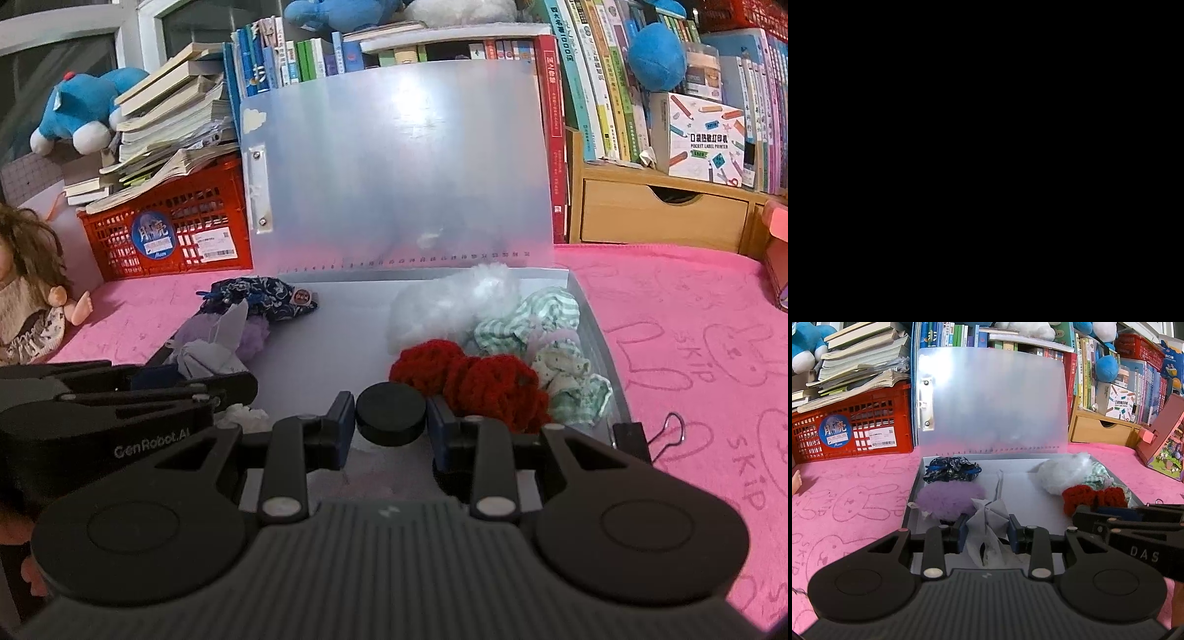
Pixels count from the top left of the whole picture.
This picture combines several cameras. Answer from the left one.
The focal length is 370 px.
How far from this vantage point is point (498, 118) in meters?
0.318

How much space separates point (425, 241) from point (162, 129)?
36.5 centimetres

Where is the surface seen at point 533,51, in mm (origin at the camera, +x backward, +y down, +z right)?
(-290, -276, 149)

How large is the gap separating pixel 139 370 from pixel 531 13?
50.3 centimetres

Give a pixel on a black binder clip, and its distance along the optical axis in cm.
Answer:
[631, 440], 12.5 cm

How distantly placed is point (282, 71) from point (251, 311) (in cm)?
27.8

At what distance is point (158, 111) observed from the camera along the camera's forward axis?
0.344 m

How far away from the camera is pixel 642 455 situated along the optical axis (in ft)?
0.386

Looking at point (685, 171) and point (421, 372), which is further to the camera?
point (685, 171)

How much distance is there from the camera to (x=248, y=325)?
9.72 inches

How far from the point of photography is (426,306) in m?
0.210

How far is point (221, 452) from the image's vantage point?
7.2 cm

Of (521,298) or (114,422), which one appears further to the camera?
(521,298)

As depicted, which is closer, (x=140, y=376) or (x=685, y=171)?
(x=140, y=376)

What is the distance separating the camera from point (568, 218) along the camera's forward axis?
356 millimetres

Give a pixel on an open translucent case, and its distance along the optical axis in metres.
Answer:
[344,315], 0.294 metres

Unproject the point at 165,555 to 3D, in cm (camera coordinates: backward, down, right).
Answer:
(-3.8, 3.6, -3.4)

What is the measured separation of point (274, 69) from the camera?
1.071ft

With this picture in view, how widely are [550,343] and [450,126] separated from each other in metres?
0.255

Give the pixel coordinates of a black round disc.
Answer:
(391, 411)

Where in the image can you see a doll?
(29, 300)
